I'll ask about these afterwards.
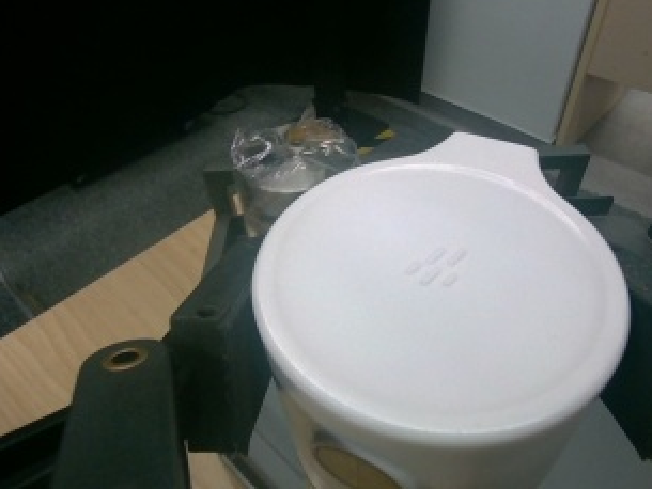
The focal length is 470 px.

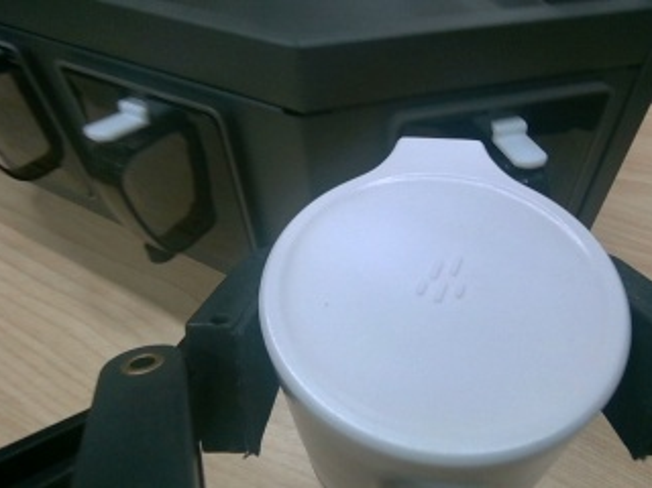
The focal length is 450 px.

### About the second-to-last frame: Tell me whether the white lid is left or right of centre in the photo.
right

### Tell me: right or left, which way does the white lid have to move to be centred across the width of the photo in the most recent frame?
left

